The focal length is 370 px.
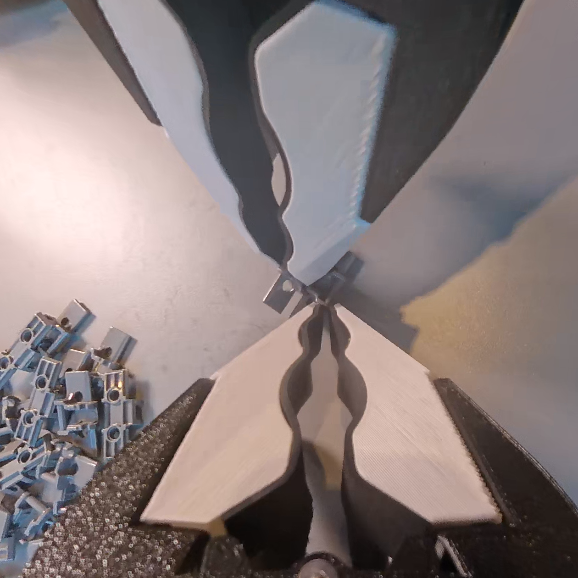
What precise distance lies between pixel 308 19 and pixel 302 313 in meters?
0.080

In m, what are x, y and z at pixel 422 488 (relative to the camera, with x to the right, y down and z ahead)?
(0.025, 0.037, 0.062)

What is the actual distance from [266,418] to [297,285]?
0.282ft

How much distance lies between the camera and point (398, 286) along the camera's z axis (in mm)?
151

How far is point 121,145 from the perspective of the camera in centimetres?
21.7

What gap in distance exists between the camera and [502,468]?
6.4 centimetres

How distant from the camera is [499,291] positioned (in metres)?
0.139

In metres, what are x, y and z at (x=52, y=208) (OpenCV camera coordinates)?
(-0.121, -0.039, 0.217)

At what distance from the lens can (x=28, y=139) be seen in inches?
9.32

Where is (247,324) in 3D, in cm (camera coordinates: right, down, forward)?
(-1.7, 1.7, 16.5)

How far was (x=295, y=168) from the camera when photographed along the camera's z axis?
0.296 ft

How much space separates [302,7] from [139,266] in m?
0.150

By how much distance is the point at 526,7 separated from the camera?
175 millimetres

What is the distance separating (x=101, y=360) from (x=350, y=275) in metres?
0.116

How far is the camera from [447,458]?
67mm

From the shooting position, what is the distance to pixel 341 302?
156mm
